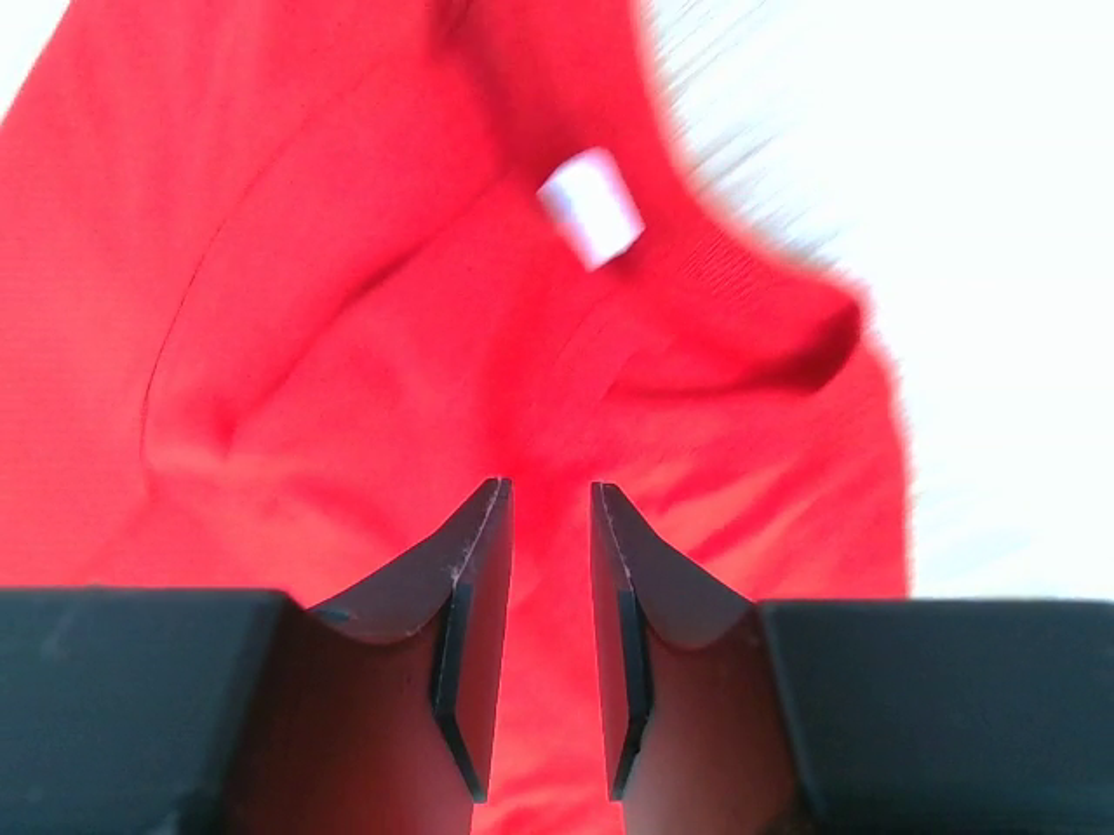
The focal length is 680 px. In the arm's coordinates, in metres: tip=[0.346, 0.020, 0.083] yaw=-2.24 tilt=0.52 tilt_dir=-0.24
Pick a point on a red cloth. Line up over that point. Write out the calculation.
Red cloth: at (300, 312)
Where the gripper would land: (601, 393)
Gap right in the picture ≈ -0.098 m
Gap up in the picture ≈ 0.019 m
Picture right, in the arm's axes = (cos(yaw), sin(yaw)) = (cos(-2.24), sin(-2.24)) = (-0.620, -0.784)
Picture up, in the arm's axes = (-sin(yaw), cos(yaw)) = (0.784, -0.620)
Move = gap right × picture right + gap up × picture up = -0.098 × (-0.620, -0.784) + 0.019 × (0.784, -0.620) = (0.076, 0.065) m
Goal = tip + move = (0.346, 0.020) + (0.076, 0.065) = (0.422, 0.085) m
Distance to move = √(0.076² + 0.065²) = 0.100 m
Lined up already (within 0.02 m)? 0.100 ≥ 0.02, so no
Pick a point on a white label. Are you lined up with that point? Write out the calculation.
White label: at (585, 199)
Where the gripper would land: (601, 393)
Gap right in the picture ≈ -0.004 m
Gap up in the picture ≈ 0.058 m
Picture right, in the arm's axes = (cos(yaw), sin(yaw)) = (cos(-2.24), sin(-2.24)) = (-0.620, -0.784)
Picture up, in the arm's axes = (-sin(yaw), cos(yaw)) = (0.784, -0.620)
Move = gap right × picture right + gap up × picture up = -0.004 × (-0.620, -0.784) + 0.058 × (0.784, -0.620) = (0.048, -0.033) m
Goal = tip + move = (0.346, 0.020) + (0.048, -0.033) = (0.394, -0.013) m
Distance to move = √(0.048² + (-0.033)²) = 0.058 m
Lined up (within 0.02 m)? 0.058 ≥ 0.02, so no
